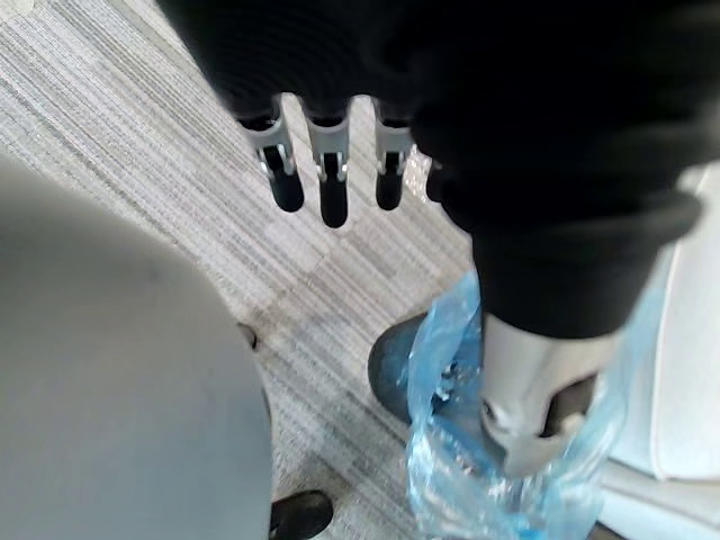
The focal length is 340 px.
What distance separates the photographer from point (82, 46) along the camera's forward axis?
56.1cm

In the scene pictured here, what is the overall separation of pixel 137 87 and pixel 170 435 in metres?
0.674

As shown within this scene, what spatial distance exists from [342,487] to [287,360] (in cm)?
22.1

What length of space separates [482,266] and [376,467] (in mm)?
598

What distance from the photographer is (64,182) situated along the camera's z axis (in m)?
0.508

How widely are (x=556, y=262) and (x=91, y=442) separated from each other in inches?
5.09

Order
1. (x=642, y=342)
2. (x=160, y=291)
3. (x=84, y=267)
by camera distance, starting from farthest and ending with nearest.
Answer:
1. (x=642, y=342)
2. (x=160, y=291)
3. (x=84, y=267)

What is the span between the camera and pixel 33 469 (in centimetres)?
8.4

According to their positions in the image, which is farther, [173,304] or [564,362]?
[173,304]

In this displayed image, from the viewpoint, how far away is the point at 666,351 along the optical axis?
40.5 cm

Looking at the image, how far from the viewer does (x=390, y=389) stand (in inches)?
20.62

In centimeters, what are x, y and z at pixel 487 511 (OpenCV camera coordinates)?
(9.1, 18.1, 26.7)

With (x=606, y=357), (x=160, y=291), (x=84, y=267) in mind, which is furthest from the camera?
(x=160, y=291)

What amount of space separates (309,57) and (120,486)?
0.131m

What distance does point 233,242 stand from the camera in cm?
56.7

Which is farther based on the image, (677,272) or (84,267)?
(677,272)

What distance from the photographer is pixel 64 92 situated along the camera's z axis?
1.760 feet

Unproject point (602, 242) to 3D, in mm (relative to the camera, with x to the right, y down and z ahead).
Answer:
(31, -5, 47)

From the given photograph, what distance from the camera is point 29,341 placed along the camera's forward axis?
0.091 meters

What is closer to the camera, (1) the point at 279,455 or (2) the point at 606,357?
(2) the point at 606,357

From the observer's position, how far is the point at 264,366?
0.539m

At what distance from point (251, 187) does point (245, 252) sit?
12.1cm

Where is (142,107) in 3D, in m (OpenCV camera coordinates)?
(-0.384, -0.289, 0.569)
